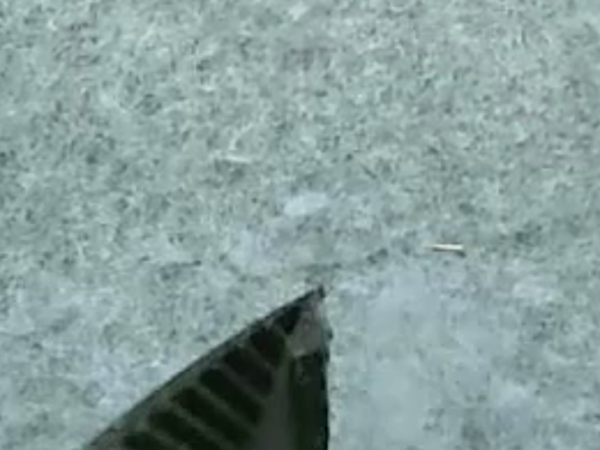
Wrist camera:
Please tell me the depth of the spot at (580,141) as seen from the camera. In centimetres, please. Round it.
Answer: 15 centimetres
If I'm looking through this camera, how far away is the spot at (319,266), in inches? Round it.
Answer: 6 inches
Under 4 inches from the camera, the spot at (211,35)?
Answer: No
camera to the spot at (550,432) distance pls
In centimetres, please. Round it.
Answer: 14 centimetres
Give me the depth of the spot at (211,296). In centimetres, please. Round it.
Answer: 16 centimetres
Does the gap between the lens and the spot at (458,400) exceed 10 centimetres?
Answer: Yes
